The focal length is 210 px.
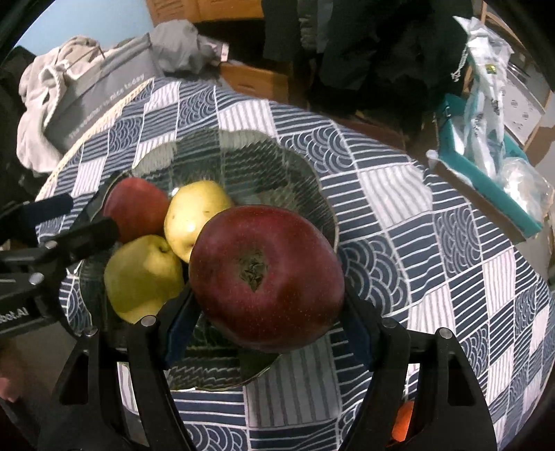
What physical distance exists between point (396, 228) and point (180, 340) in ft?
0.609

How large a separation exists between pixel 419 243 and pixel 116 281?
261 millimetres

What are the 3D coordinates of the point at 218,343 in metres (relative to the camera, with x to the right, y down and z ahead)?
(-0.044, 0.104, 0.162)

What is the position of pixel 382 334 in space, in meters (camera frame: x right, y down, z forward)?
(0.044, 0.042, 0.066)

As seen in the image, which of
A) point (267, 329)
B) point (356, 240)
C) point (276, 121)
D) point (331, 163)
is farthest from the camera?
point (276, 121)

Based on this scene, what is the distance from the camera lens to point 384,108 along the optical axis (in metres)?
0.517

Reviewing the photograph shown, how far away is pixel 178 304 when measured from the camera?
0.280 feet

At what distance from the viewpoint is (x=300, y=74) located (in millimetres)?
580

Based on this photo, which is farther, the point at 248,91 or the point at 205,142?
the point at 248,91

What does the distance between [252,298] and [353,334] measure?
47mm

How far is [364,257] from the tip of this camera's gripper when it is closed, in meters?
0.089

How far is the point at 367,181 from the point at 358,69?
0.321m

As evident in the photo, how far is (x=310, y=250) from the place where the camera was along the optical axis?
8.7 centimetres

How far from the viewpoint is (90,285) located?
6.39 inches

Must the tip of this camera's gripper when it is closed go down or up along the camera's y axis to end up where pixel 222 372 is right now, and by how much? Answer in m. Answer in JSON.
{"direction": "down", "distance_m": 0.089}

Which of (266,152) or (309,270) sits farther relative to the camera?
(266,152)

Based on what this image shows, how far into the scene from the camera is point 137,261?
0.460ft

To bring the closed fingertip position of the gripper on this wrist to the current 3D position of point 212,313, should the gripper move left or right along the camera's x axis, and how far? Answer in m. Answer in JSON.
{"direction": "left", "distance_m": 0.026}

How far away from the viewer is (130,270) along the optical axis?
0.136 meters

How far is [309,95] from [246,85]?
24.3 cm

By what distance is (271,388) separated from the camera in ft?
0.421

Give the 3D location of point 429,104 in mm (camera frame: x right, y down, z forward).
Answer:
(377, -279, 334)

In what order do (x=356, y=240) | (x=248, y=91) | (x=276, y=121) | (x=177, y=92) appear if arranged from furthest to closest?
(x=248, y=91) → (x=177, y=92) → (x=276, y=121) → (x=356, y=240)

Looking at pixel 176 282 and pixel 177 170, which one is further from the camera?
pixel 177 170

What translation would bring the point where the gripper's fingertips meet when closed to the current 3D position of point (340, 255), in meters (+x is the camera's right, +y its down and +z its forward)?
(0.061, -0.009, 0.048)

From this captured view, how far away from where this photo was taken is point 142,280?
0.449 feet

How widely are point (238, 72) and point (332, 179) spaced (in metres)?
0.721
